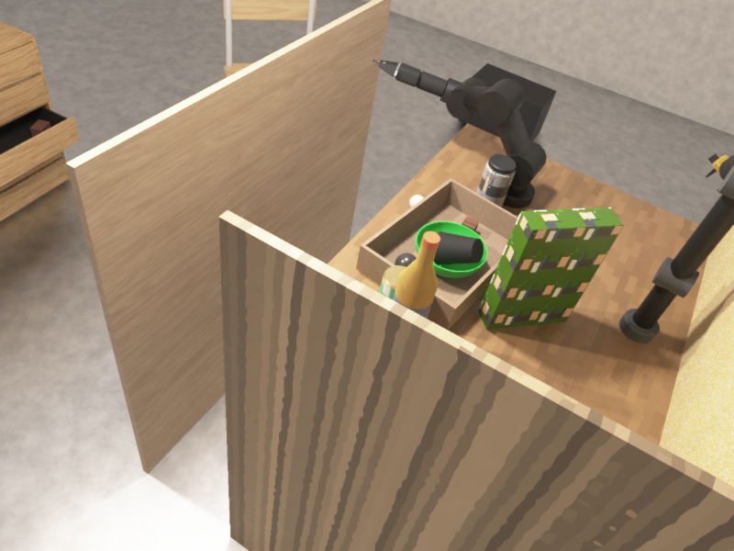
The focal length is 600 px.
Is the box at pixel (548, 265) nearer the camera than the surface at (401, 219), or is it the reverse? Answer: The box at pixel (548, 265).
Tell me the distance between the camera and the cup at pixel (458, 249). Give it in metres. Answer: Roughly 1.4 m.
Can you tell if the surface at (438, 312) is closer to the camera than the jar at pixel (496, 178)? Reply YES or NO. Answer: YES.
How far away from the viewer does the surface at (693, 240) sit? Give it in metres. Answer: Roughly 1.2 m.
